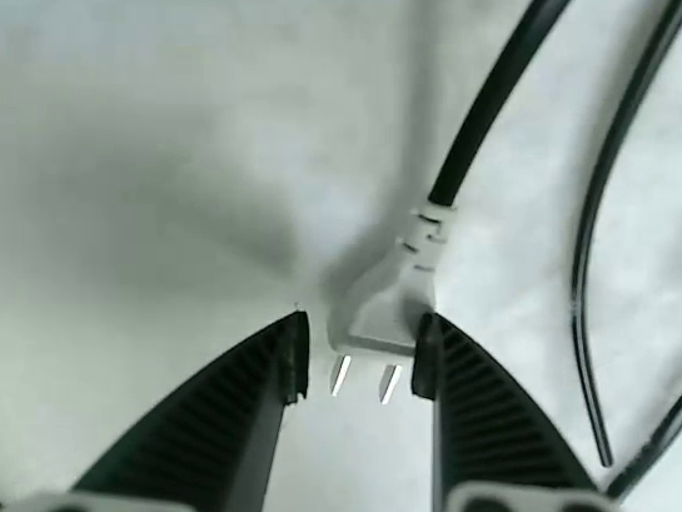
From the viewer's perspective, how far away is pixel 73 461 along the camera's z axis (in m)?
0.170

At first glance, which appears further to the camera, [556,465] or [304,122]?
[304,122]

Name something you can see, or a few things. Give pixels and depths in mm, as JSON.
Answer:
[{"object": "white two-prong plug", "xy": [377, 318], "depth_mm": 128}]

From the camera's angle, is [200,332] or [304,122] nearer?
[304,122]

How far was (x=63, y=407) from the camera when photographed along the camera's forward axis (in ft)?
0.520

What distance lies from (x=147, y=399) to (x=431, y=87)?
0.365 feet

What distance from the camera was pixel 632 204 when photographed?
0.125 metres

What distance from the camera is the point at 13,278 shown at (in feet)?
0.450

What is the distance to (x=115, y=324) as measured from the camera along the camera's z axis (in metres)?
0.144

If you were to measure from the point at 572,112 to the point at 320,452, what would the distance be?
0.370 ft

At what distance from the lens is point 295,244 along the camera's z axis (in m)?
0.131

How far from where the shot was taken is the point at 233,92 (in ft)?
0.372

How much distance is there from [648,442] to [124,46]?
6.46 inches

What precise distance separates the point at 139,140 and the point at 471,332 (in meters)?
0.090

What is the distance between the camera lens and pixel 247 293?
138 millimetres

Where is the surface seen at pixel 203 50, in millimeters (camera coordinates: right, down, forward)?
(-26, -39, 109)

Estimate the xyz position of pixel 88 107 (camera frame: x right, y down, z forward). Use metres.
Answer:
(-0.051, -0.030, 0.115)

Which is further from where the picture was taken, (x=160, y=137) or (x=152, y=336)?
(x=152, y=336)
